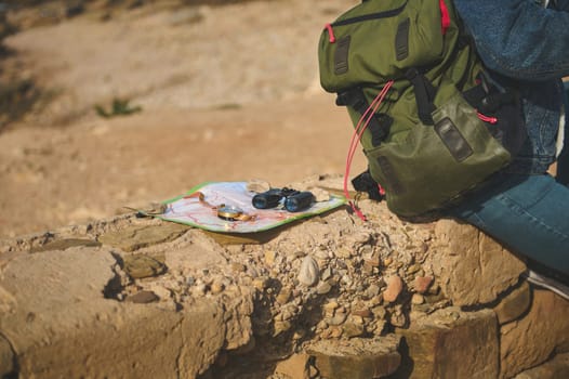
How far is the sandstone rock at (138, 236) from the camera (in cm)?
249.6
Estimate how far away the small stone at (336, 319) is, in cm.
257.0
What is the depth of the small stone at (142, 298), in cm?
209.4
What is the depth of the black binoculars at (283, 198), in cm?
271.1
